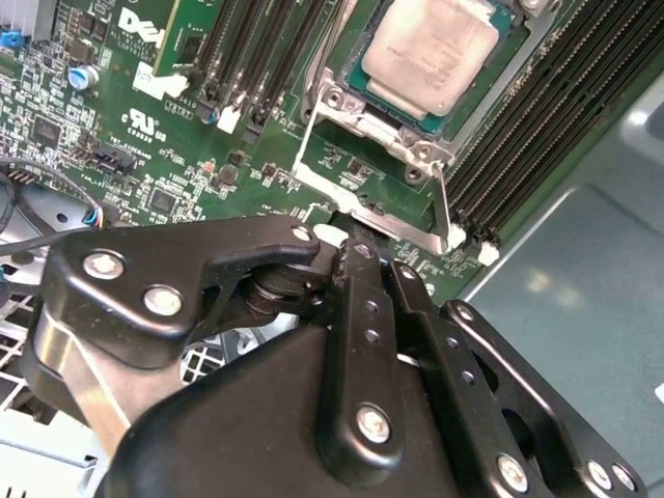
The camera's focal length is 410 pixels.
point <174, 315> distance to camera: 2.6 in
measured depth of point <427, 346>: 3.6 in
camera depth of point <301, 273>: 4.4 in
